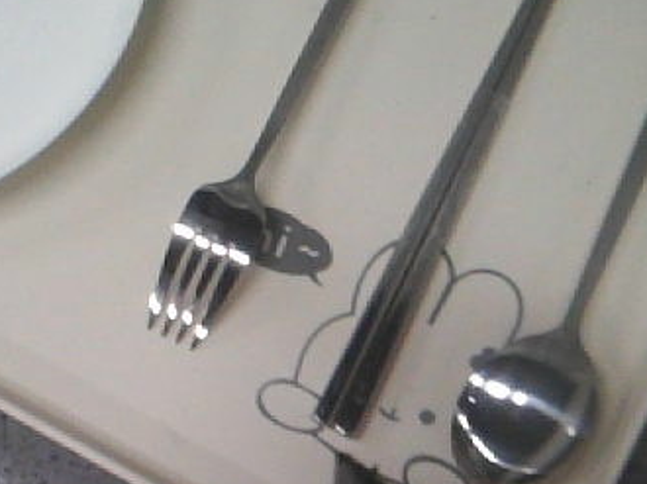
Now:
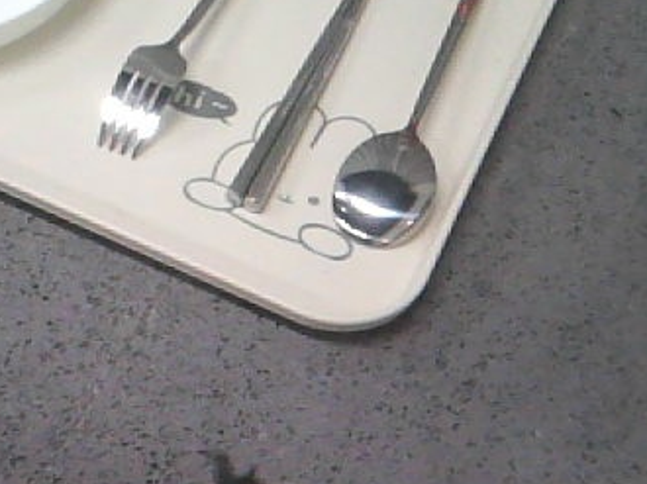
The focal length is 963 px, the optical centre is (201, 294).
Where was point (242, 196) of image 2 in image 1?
[332, 421]
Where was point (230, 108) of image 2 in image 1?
[323, 256]
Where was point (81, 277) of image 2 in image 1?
out of view
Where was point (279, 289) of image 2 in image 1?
out of view
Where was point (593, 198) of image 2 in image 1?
out of view
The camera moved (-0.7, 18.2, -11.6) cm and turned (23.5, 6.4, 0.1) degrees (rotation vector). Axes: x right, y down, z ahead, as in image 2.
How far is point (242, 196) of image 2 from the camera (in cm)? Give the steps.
Match in image 1: (332, 421)
Lens distortion: small
With the camera's turn undone = (332, 421) rotated by (-23.5, -6.4, -0.1) degrees = (235, 869)
Parallax in y = 869 - 196 = 673 px
Pixels from centre = 869 - 294 = 575 px
Depth = (focal length * move down - pixels from centre * move ahead) / parallax = (963 * 18.2 - 575 * (-11.6)) / 673 = (17526.6 - (-6670)) / 673 = 24196.6 / 673 = 36.0 cm
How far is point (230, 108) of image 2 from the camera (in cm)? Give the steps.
Match in image 1: (323, 256)
Lens distortion: small
With the camera's turn undone = (323, 256) rotated by (-23.5, -6.4, -0.1) degrees = (218, 667)
Parallax in y = 667 - 108 = 559 px
Pixels from centre = 667 - 294 = 373 px
Depth = (focal length * move down - pixels from centre * move ahead) / parallax = (963 * 18.2 - 373 * (-11.6)) / 559 = (17526.6 - (-4326.8)) / 559 = 21853.4 / 559 = 39.1 cm
